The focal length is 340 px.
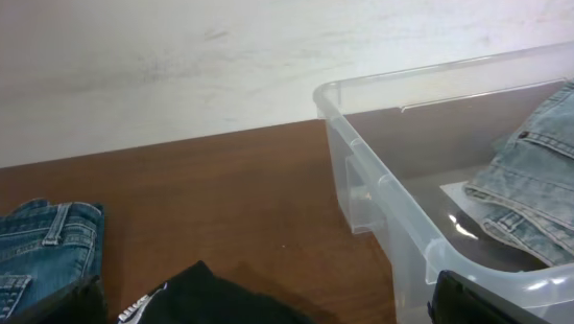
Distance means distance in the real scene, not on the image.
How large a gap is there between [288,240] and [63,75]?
0.492m

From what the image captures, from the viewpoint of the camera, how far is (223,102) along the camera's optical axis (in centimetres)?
60.9

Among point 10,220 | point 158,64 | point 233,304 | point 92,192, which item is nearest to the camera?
point 233,304

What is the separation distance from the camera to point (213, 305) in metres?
0.243

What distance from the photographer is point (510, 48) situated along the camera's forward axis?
61.5 centimetres

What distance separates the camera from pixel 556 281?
0.416 ft

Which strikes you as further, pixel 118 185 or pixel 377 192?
pixel 118 185

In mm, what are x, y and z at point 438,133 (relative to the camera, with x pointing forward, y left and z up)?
(382, -168, 32)

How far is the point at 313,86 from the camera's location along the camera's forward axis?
61.1cm

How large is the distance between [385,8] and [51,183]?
620 mm

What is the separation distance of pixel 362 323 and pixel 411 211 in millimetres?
142

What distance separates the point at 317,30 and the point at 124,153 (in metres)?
0.404

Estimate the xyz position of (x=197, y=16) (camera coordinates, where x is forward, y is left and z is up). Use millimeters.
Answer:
(542, 144, 233)

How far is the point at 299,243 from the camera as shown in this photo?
354 mm

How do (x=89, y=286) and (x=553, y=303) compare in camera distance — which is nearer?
(x=89, y=286)

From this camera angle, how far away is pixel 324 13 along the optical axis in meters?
0.558

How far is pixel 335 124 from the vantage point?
273 millimetres

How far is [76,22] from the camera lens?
0.529 m

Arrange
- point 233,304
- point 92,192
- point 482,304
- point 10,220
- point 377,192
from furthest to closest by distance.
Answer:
point 92,192, point 10,220, point 233,304, point 377,192, point 482,304

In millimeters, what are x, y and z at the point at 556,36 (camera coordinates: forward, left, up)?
(613, -470, 219)

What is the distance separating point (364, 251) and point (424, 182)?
127 millimetres

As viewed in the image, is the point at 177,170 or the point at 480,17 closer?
the point at 177,170

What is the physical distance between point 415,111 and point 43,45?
579 mm
